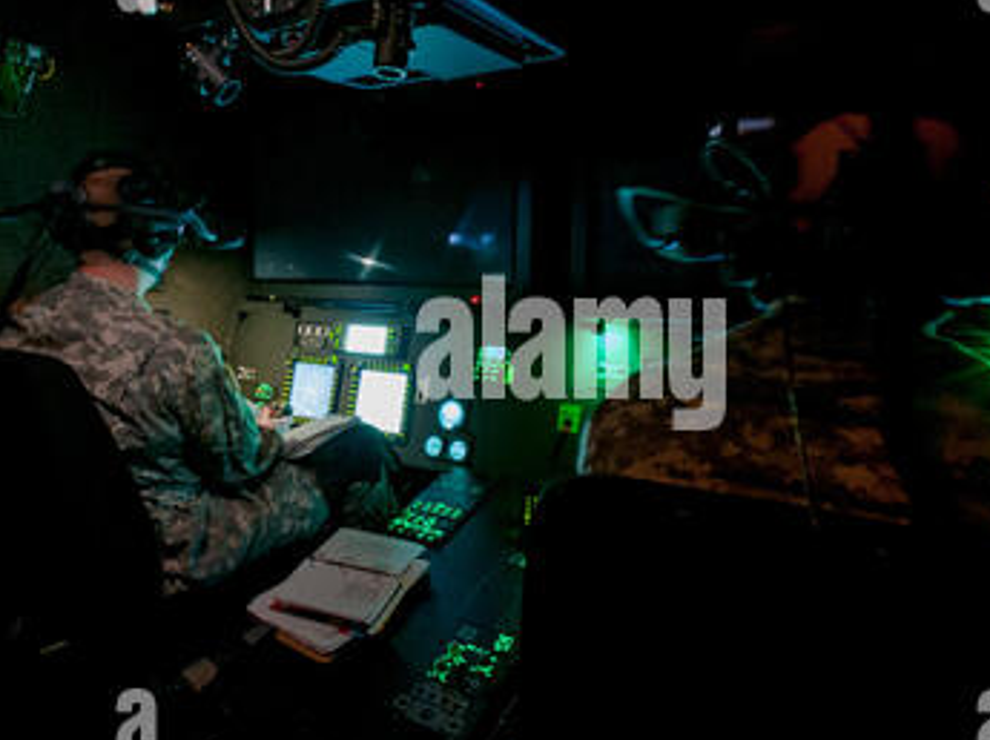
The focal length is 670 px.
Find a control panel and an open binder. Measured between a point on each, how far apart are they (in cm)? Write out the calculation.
Control panel: at (457, 684), depth ≈ 93.3 cm
Open binder: at (342, 592), depth ≈ 106.8 cm
Gap across the image ≈ 22.2 cm
Depth gap = 106.8 - 93.3 = 13.5 cm
Straight-line distance = √(gap across the image² + depth gap²) = √(22.2² + 13.5²) = 26.0 cm
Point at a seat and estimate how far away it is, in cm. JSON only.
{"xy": [819, 655], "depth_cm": 55.0}
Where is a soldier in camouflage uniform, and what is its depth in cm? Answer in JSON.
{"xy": [167, 411], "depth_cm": 118.3}
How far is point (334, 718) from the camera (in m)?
0.885
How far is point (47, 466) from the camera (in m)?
0.945
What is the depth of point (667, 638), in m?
0.590
